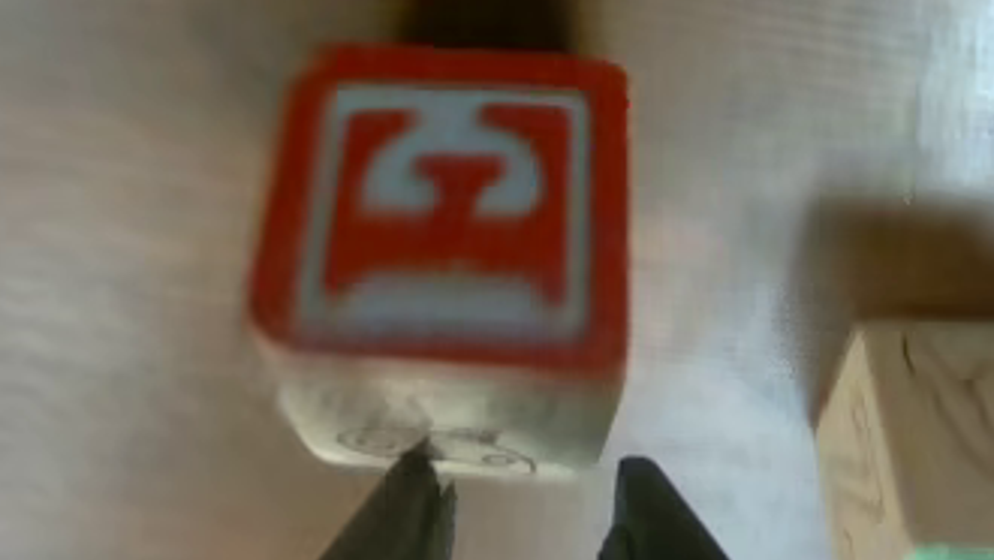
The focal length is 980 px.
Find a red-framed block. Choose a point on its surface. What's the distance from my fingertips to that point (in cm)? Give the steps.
Where the fingertips would meet: at (519, 507), depth ≈ 9.5 cm
Red-framed block: at (441, 284), depth ≈ 7.5 cm
Forward = object depth − fingertip depth = 7.5 − 9.5 = -2.0 cm
Right of the fingertips ≈ -0.6 cm
Down from the fingertips ≈ -2.4 cm
Total distance = √(forward² + right² + down²) = √((-2.0)² + (-0.6)² + (-2.4)²) = 3.2 cm
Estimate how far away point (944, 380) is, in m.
0.111
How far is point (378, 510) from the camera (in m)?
0.079
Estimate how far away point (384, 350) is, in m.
0.073
